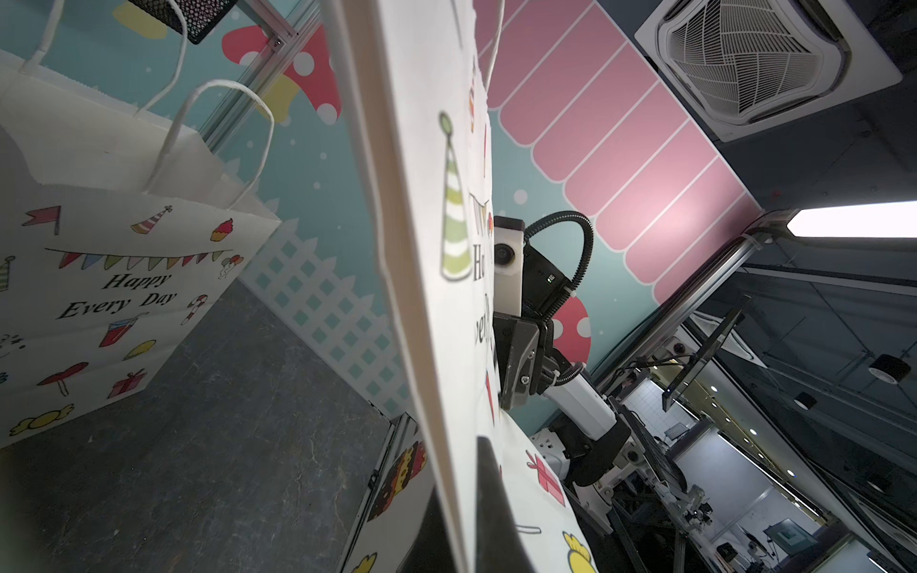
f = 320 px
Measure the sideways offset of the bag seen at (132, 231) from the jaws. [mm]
left: 246 mm

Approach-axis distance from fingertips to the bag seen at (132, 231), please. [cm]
roughly 16.4 cm

